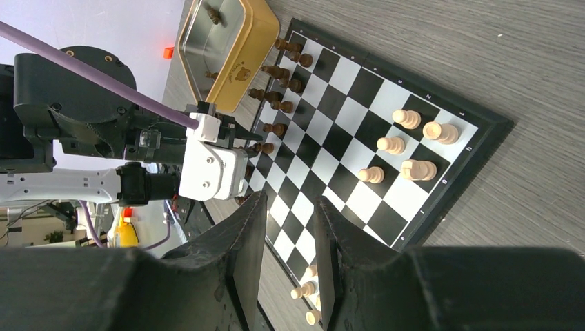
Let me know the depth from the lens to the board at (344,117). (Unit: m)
I'd say 0.319 m.

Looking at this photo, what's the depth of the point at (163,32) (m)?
That's 0.777 m.

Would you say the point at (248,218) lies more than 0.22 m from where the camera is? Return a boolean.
False

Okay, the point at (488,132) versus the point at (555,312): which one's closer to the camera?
That's the point at (555,312).

